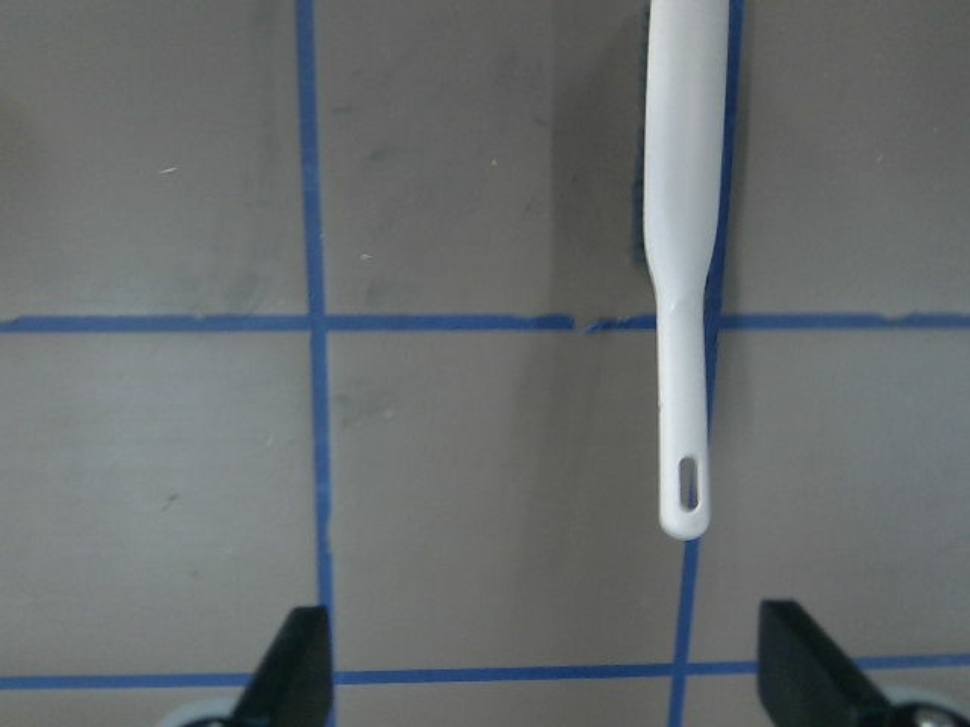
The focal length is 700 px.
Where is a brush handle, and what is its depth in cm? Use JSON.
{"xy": [685, 473], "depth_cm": 37.1}
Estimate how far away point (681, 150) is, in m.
0.35
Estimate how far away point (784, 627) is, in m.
0.13
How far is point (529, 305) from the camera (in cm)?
42.0
